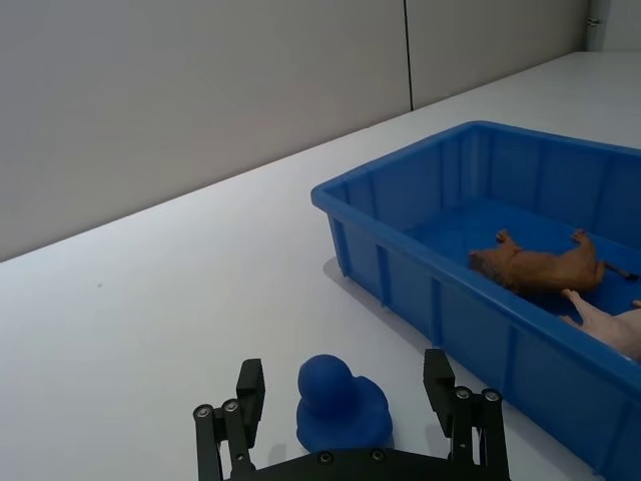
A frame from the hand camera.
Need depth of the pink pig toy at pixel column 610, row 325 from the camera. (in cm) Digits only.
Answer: 17.6
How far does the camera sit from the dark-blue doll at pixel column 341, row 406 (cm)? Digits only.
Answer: 16.5
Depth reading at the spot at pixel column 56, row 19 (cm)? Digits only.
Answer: 37.7
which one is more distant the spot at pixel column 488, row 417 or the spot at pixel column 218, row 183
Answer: spot at pixel column 218, row 183
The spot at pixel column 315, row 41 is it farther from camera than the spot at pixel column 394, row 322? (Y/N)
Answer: Y
